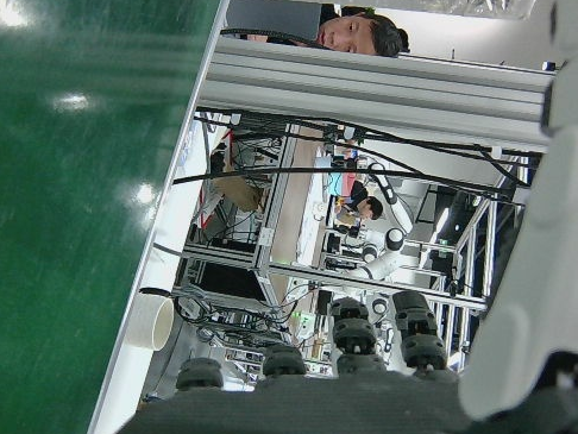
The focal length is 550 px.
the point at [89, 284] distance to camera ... 24 centimetres.
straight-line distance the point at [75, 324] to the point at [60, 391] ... 3 centimetres.
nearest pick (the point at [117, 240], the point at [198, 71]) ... The point at [117, 240].
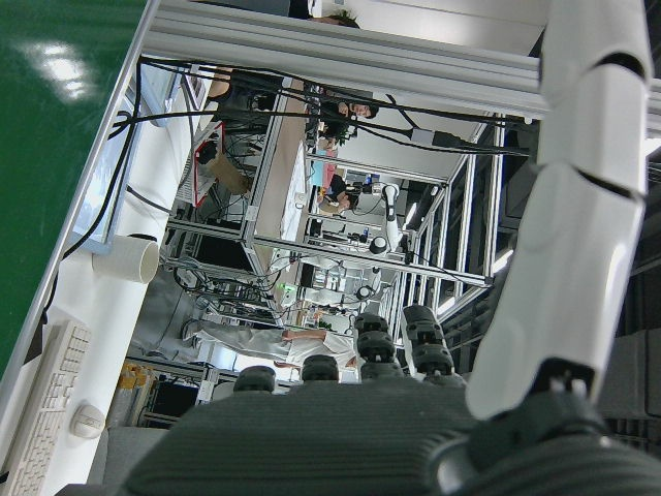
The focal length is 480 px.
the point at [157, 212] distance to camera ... 115 centimetres.
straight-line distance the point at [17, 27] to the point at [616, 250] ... 28 centimetres.
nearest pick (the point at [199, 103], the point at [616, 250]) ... The point at [616, 250].
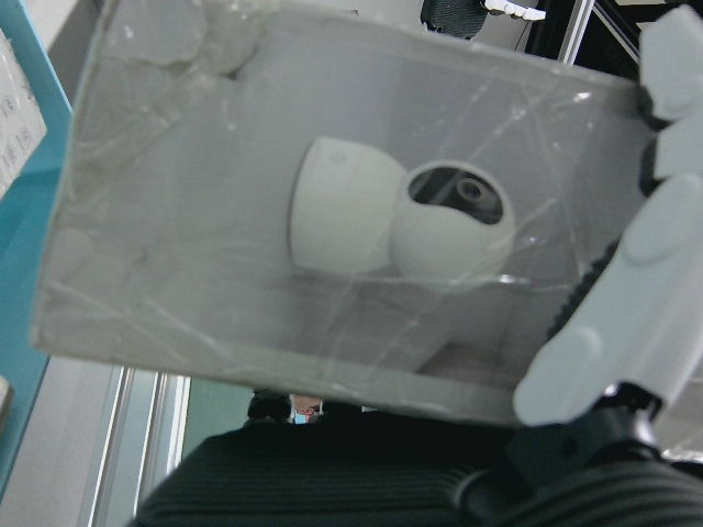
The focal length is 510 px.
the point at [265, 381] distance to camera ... 10 centimetres.
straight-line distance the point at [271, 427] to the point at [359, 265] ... 4 centimetres.
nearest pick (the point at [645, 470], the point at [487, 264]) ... The point at [645, 470].
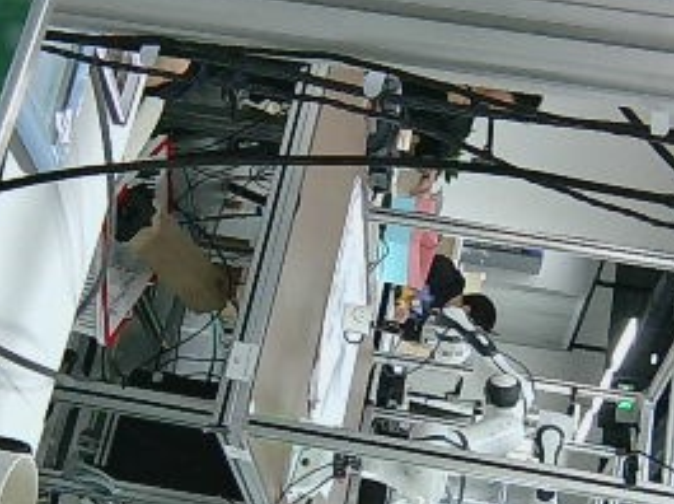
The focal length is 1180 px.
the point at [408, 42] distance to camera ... 54 centimetres.
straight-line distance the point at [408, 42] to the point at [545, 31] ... 6 centimetres.
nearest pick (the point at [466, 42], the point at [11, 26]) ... The point at [11, 26].
